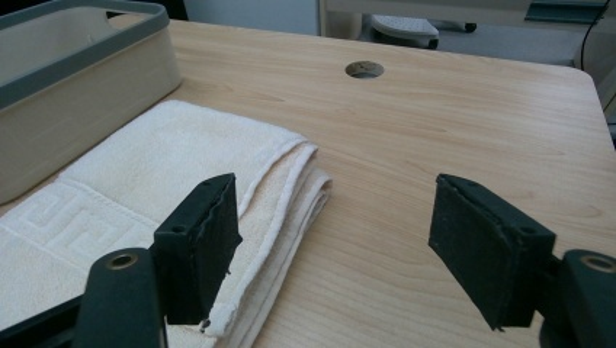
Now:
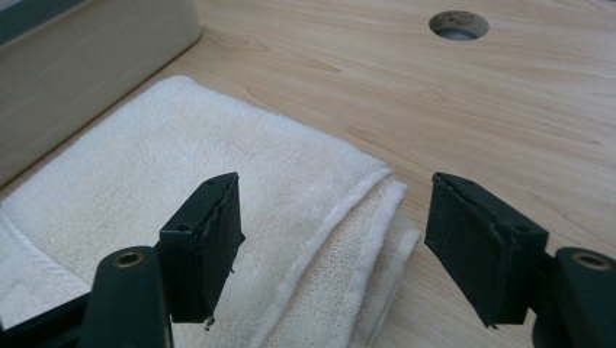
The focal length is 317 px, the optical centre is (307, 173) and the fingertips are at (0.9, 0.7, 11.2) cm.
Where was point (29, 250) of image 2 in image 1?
[89, 191]
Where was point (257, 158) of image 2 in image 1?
[228, 137]
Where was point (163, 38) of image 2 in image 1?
[154, 84]
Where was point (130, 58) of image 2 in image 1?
[130, 97]
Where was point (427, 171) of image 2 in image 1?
[341, 153]
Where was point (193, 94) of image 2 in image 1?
[186, 106]
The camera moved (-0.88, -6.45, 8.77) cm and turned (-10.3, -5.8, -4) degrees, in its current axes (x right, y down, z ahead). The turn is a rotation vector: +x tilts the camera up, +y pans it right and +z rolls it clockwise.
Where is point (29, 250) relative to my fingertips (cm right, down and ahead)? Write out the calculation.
Same point in image 1: (89, 191)
Lens distortion: small
Without the rotation = (89, 191) rotated by (10.3, 5.8, 4) degrees = (133, 121)
Parallax in y = 121 - 250 = -129 px
Pixels from centre = 121 - 173 = -52 px
Depth = (focal length * move down - pixels from centre * move ahead) / parallax = (317 * (-6.45) - (-52) * 8.77) / (-129) = (-2044.65 - (-456.04)) / (-129) = -1588.61 / (-129) = 12.3 cm
Right of the camera = (x - centre x) * depth / focal length = (29 - 307) * 12.3 / 317 = -10.8 cm
Down from the camera = (y - centre y) * depth / focal length = (250 - 173) * 12.3 / 317 = 3.0 cm
Offset = (right, down, depth) - fingertips = (-10.8, 3.0, 12.3) - (0.9, 0.7, 11.2) = (-11.7, 2.3, 1.1) cm
Is that point where the fingertips would close? no
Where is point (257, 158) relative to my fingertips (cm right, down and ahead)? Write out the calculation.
Same point in image 1: (228, 137)
Lens distortion: small
Without the rotation = (228, 137) rotated by (10.3, 5.8, 4) degrees = (264, 74)
Parallax in y = 74 - 158 = -84 px
Pixels from centre = 74 - 173 = -99 px
Depth = (focal length * move down - pixels from centre * move ahead) / parallax = (317 * (-6.45) - (-99) * 8.77) / (-84) = (-2044.65 - (-868.23)) / (-84) = -1176.42 / (-84) = 14.0 cm
Right of the camera = (x - centre x) * depth / focal length = (257 - 307) * 14.0 / 317 = -2.2 cm
Down from the camera = (y - centre y) * depth / focal length = (158 - 173) * 14.0 / 317 = -0.7 cm
Offset = (right, down, depth) - fingertips = (-2.2, -0.7, 14.0) - (0.9, 0.7, 11.2) = (-3.1, -1.4, 2.8) cm
Is that point where the fingertips would close? no
